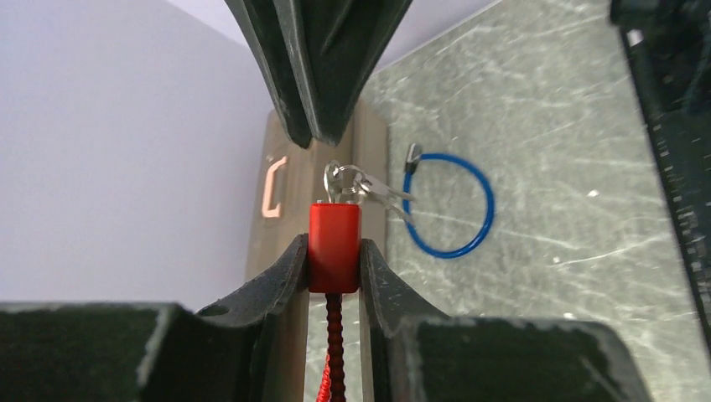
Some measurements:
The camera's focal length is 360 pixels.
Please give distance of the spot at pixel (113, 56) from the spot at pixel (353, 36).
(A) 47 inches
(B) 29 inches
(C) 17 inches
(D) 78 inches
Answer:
(B)
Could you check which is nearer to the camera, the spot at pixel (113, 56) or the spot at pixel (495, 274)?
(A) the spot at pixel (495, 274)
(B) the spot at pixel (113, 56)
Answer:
(A)
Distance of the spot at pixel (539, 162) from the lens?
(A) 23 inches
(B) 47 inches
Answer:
(A)
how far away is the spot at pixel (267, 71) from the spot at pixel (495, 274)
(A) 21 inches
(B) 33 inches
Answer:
(A)
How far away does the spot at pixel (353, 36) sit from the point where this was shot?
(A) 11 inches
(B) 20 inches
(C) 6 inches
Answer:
(C)
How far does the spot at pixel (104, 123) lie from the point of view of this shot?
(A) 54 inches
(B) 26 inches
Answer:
(B)
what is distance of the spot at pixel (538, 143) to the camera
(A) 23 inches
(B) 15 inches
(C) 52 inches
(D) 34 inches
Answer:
(A)
